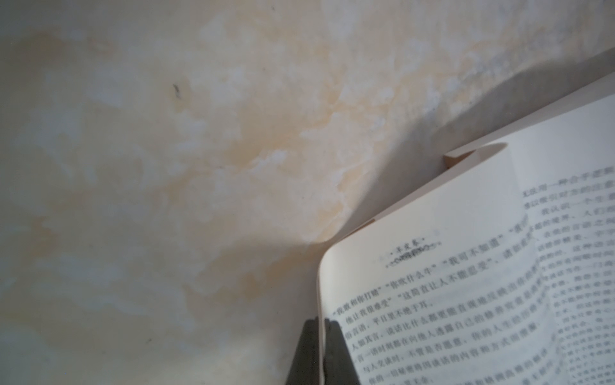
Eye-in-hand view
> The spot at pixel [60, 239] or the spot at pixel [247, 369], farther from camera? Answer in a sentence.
Measured from the camera, the farther of the spot at pixel [60, 239] and the spot at pixel [247, 369] is the spot at pixel [247, 369].
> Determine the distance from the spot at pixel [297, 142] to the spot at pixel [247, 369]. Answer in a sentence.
A string stretched from the spot at pixel [297, 142] to the spot at pixel [247, 369] would measure 103 mm.
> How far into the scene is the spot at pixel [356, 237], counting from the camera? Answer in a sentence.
The spot at pixel [356, 237] appears at a camera distance of 100 mm.
